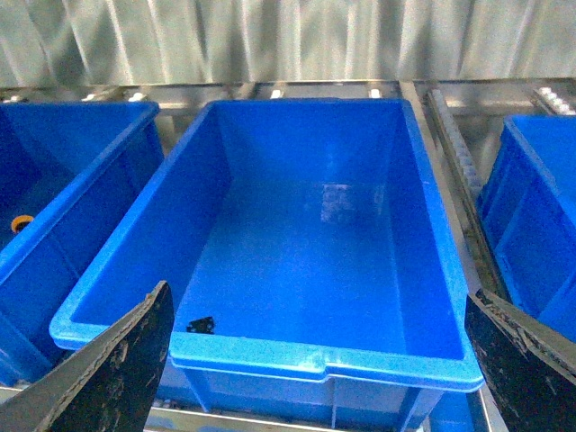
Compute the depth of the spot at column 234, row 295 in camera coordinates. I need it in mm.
Roughly 527 millimeters.
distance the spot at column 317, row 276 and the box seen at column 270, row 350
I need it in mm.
Roughly 290 millimeters.
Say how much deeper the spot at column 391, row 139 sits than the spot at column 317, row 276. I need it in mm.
Roughly 136 millimeters.
